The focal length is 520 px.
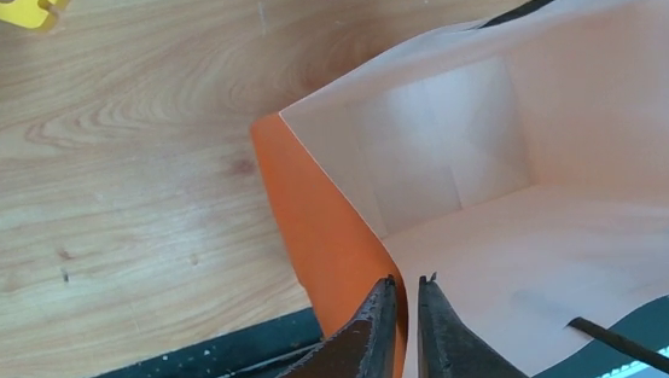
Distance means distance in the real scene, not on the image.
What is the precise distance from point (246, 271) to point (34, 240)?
0.451 ft

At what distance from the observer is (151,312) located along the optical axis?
0.388m

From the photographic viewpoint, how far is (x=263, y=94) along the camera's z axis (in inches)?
15.36

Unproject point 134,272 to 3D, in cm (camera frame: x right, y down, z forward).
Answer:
(-13.8, 5.9, 38.5)

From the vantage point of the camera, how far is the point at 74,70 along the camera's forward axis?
0.372 m

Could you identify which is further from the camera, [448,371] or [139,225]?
[139,225]

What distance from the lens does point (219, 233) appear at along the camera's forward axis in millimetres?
391

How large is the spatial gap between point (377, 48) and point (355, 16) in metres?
0.028

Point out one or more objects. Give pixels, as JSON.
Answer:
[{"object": "orange paper bag", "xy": [615, 91]}]

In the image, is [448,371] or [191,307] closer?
[448,371]

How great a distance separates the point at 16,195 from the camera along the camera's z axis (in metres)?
0.371

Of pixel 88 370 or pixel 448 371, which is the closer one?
pixel 448 371

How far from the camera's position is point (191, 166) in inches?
15.19

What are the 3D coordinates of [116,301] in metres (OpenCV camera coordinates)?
(-0.151, 0.079, 0.384)

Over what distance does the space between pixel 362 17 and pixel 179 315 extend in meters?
0.256

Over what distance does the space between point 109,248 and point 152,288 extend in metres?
0.039

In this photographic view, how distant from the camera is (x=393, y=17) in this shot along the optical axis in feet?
1.314

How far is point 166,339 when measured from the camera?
391 millimetres
